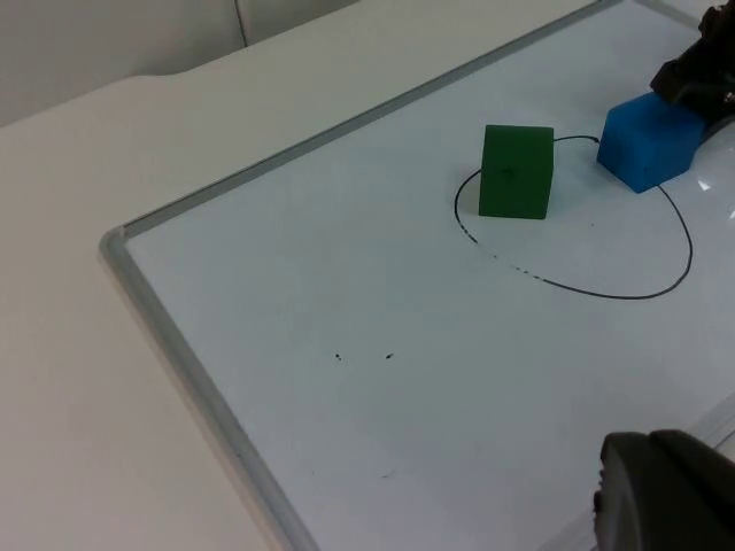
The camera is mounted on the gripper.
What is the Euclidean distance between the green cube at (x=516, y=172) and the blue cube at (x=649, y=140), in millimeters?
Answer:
100 mm
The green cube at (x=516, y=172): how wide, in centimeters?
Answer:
5.1 cm
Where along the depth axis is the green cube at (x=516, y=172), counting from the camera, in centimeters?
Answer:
50.4 cm
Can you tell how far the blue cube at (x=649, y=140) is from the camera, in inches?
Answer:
20.1 in
